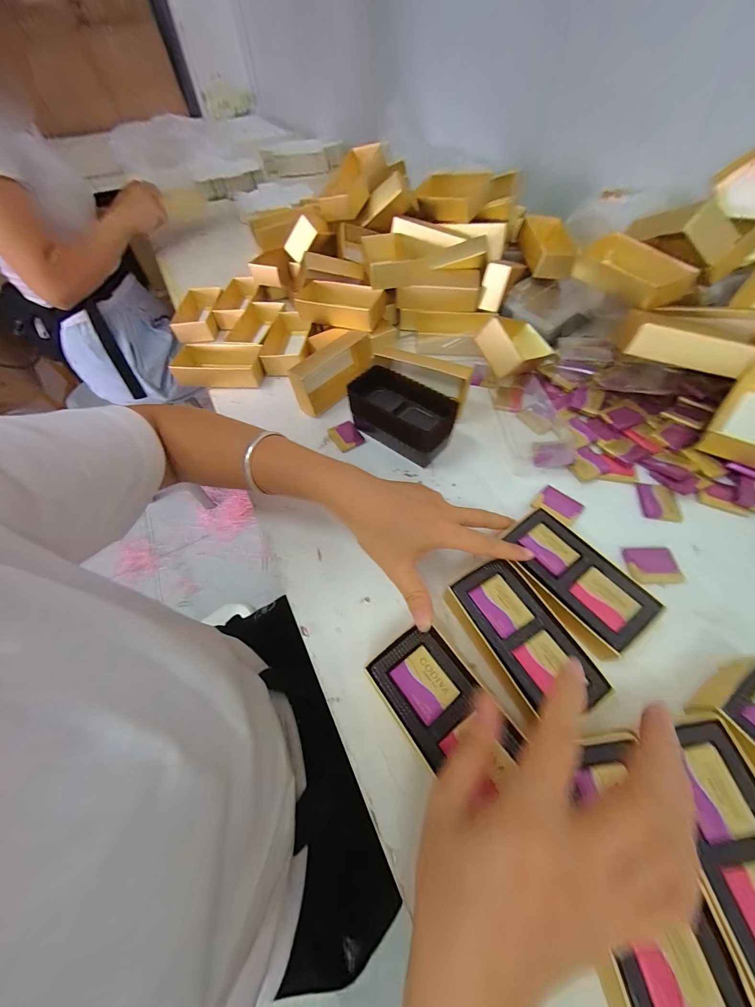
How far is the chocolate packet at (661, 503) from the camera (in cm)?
32.1
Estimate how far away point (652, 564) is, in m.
0.288
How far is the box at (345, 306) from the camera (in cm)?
46.4
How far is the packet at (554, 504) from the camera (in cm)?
32.6
